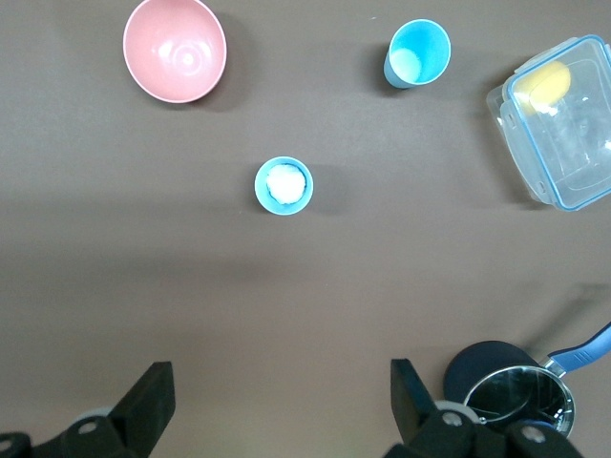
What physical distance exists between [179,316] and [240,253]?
5.87 inches

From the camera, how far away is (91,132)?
0.55 m

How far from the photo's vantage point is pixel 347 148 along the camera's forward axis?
0.55 meters

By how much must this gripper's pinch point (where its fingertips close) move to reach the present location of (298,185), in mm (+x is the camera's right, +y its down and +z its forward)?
(-3, -124, 364)

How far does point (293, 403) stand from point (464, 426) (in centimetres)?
58.9

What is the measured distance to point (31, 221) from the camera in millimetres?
572

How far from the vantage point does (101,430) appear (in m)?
0.10

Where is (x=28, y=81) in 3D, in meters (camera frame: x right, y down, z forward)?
(-0.406, -0.216, 0.531)

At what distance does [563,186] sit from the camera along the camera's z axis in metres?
0.50

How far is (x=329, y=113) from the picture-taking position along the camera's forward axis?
0.54 metres

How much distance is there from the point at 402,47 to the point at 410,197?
213 millimetres

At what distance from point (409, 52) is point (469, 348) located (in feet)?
1.55

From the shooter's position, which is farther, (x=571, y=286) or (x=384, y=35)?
(x=571, y=286)

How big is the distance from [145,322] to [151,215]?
0.594 feet

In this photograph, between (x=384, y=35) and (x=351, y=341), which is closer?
(x=384, y=35)

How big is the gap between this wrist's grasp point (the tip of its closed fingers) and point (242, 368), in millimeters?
498

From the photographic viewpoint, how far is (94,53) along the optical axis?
523mm

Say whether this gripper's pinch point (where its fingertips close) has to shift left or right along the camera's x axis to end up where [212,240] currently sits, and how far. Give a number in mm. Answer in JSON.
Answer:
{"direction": "left", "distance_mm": 138}

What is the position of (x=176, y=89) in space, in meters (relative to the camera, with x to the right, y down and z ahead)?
(-0.185, -0.199, 0.517)

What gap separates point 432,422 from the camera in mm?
105

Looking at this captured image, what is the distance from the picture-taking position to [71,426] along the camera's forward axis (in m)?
0.10

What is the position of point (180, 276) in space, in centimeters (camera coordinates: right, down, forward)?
(-20.3, 7.3, 58.9)

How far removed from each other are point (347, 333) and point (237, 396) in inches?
8.70

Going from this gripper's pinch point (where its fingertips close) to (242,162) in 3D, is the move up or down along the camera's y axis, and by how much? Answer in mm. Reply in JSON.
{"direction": "up", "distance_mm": 161}

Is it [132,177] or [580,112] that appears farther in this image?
[132,177]

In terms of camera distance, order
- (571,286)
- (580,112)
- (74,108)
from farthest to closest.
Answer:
(571,286) > (74,108) > (580,112)

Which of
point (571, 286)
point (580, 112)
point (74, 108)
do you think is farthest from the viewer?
point (571, 286)
